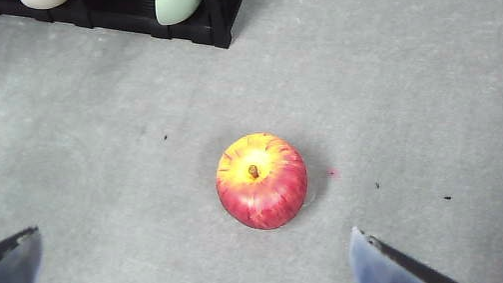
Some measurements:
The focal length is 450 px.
How wide should I open the fingers to get around the red apple? -> 0.069 meters
Tell me the distance from the camera to the grey table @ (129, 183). -> 0.419 meters
What's the depth of the red apple in this frame? -> 0.330 meters
